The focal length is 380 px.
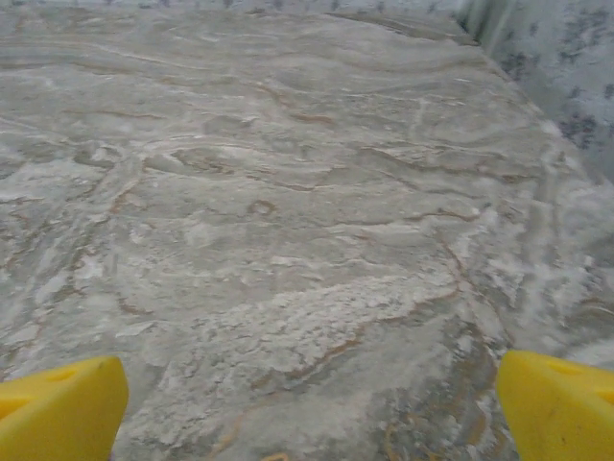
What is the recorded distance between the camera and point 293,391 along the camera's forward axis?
0.144 metres

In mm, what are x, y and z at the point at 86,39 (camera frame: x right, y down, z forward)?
(-181, -155, 302)

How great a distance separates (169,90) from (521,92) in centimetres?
27.9

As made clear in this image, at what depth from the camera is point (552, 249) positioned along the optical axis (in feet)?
0.662

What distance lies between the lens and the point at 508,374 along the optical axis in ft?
0.296

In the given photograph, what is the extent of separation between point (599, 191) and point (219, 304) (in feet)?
0.795

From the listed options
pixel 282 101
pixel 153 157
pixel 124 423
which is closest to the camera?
pixel 124 423

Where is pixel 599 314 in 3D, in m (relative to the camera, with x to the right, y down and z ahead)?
(0.139, 0.040, 0.178)

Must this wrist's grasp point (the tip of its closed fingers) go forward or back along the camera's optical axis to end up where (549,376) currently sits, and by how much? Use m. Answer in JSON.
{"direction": "back", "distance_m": 0.017}

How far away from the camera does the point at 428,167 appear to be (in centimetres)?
23.7

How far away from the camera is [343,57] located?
318 mm

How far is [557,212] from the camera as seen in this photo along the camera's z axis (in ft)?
0.723

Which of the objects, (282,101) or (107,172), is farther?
(282,101)

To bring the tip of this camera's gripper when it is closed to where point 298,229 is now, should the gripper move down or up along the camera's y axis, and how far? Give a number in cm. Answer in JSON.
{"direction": "up", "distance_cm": 3.6}

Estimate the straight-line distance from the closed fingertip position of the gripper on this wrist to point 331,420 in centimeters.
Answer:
5.8

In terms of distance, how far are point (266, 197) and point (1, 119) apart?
0.177m

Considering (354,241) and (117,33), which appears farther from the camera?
(117,33)

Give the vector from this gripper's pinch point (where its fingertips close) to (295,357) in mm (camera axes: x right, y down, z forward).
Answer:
(-6, 17, 59)

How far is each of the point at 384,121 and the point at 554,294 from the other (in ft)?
0.496

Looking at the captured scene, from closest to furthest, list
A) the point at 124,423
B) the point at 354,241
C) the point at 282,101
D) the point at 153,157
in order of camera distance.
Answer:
the point at 124,423, the point at 354,241, the point at 153,157, the point at 282,101

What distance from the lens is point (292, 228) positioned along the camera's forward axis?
7.72 inches

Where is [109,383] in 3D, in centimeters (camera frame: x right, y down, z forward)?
(-4.7, 3.6, 8.8)

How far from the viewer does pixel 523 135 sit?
26.9 centimetres

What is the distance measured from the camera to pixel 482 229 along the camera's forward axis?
0.207 m

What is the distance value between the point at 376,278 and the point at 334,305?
2.6cm

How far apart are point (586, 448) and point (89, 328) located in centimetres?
16.5
